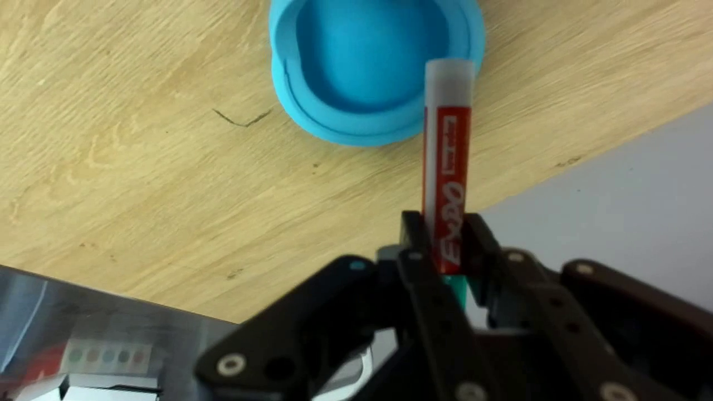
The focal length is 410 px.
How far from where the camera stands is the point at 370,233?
0.421 metres

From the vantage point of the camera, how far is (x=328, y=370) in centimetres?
10.8

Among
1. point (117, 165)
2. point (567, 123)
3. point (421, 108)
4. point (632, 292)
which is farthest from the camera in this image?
point (567, 123)

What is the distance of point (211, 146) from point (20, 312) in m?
0.364

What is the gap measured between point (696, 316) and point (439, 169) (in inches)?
3.33

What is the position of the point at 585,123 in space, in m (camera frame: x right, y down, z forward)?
(0.189, -0.065, 0.342)

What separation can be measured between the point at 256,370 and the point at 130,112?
0.242m

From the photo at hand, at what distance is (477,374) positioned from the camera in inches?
2.84

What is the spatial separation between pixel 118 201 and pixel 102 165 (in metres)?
0.044

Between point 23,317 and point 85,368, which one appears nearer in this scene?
point 23,317

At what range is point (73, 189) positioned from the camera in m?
0.311

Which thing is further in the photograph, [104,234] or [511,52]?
[104,234]

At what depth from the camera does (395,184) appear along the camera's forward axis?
36.5 cm

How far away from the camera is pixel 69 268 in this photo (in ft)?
1.288

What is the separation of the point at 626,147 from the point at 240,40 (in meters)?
0.376

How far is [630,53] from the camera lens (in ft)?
0.958

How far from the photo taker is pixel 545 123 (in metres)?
0.334

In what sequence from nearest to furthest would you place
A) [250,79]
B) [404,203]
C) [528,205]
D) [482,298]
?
[482,298], [250,79], [404,203], [528,205]

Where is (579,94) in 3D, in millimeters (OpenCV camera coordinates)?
(169, -82, 315)

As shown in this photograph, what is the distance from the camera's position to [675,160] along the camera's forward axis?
440mm

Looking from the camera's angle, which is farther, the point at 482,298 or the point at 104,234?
the point at 104,234

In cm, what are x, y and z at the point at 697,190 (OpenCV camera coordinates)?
(40.5, -1.3, 49.2)

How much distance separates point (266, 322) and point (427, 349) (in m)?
0.038
